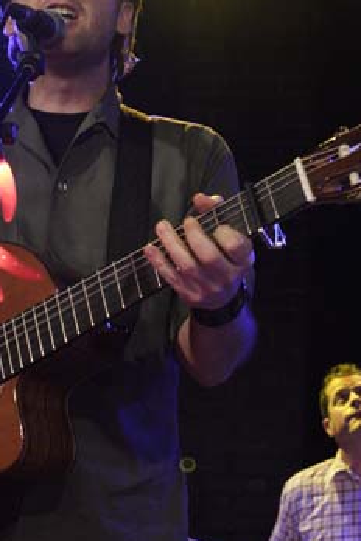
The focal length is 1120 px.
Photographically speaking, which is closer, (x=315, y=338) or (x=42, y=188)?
(x=42, y=188)

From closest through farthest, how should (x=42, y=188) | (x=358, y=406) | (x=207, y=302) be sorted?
(x=207, y=302)
(x=42, y=188)
(x=358, y=406)

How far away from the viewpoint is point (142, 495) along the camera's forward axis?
7.75 feet

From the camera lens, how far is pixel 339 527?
622 cm

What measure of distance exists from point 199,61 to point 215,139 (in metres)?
4.49

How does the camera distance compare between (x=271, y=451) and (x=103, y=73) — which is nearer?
(x=103, y=73)

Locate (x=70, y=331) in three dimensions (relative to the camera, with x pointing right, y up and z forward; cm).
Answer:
(-23, -13, 234)

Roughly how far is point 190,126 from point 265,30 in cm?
452

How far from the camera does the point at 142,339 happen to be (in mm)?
2472

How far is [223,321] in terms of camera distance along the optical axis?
2277 mm

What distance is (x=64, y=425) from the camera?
2.32 meters

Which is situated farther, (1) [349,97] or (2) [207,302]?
(1) [349,97]

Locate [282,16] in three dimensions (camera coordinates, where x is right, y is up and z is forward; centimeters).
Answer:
(64, 160, 710)

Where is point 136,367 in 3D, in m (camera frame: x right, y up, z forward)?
(-0.10, -0.21, 2.44)

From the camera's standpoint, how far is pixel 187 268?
2.17 m

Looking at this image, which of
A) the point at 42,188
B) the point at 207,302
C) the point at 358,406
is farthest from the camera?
the point at 358,406

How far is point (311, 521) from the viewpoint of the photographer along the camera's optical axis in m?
6.25

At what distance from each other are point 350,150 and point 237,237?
27cm

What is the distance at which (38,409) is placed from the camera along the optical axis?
7.68 feet

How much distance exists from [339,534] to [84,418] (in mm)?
4109

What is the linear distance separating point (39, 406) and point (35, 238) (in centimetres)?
46

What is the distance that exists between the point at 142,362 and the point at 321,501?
13.4 feet

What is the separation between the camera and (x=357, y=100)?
7.22 m
